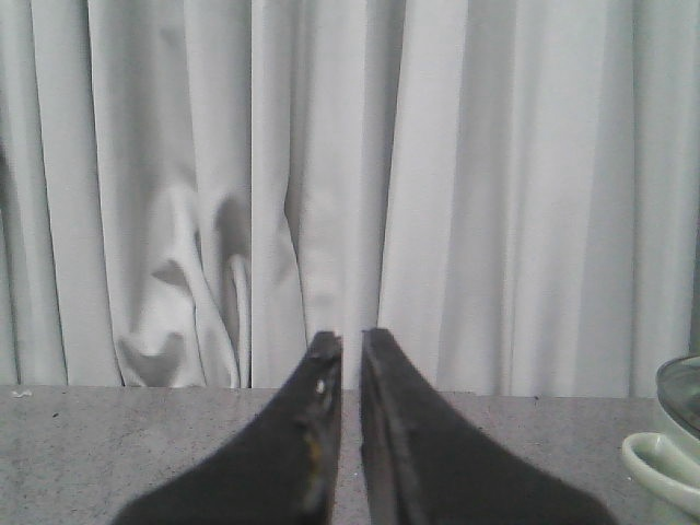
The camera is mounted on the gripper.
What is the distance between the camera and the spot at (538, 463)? 52.0 cm
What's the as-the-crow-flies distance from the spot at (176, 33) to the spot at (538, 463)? 63.0 cm
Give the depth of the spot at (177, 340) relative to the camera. 67.2 cm
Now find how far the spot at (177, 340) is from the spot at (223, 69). 33.4 cm
